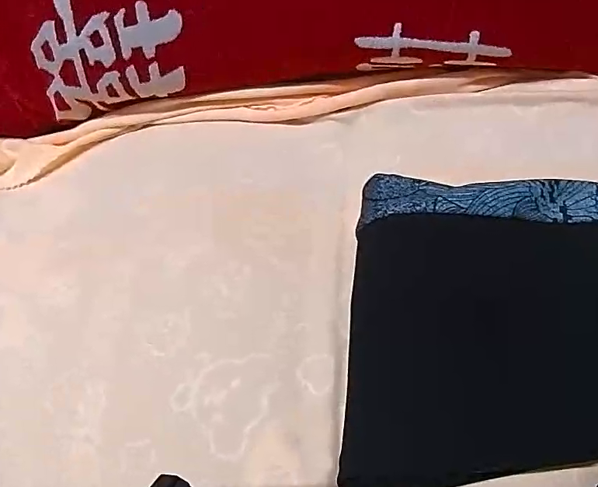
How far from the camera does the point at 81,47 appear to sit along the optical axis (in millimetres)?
445

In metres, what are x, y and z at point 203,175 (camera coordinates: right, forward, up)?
(-0.095, 0.471, 0.069)

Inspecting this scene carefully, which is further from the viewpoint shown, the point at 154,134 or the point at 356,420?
the point at 154,134

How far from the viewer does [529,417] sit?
243 mm

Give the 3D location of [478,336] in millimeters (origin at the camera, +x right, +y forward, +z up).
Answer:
(106, 269, -54)

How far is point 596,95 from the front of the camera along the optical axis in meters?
0.422

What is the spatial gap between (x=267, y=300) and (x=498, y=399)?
0.662 feet

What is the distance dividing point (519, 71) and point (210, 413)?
44.1 cm

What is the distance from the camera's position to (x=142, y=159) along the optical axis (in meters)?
0.498

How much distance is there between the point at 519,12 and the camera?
38.5 cm

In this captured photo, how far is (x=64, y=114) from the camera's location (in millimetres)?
514

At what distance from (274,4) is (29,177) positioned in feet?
1.146

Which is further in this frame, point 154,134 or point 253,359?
point 154,134

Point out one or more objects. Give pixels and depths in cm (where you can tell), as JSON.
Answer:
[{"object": "blue patterned band", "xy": [533, 203]}, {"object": "peach-coloured cloth", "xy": [140, 308], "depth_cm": 40.7}]

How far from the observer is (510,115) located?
0.436 meters

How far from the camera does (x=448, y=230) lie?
29.8cm

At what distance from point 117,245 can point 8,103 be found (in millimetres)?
266

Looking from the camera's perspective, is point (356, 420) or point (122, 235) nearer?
point (356, 420)
